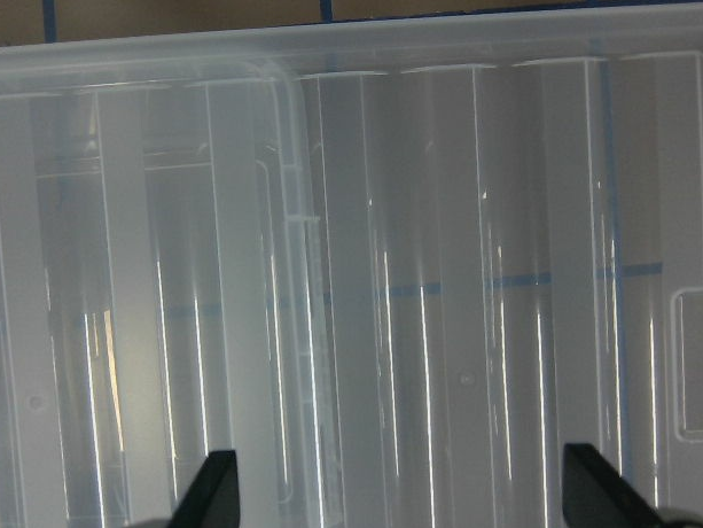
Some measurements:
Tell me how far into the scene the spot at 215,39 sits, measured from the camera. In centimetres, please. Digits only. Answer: 30
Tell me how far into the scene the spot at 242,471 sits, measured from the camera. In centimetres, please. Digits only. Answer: 33
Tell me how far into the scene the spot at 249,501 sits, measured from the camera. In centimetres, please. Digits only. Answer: 33
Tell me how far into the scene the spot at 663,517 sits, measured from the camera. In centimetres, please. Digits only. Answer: 35
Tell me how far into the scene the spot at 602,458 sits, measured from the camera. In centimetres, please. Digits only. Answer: 13
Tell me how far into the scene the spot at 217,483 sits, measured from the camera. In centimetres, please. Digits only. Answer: 13
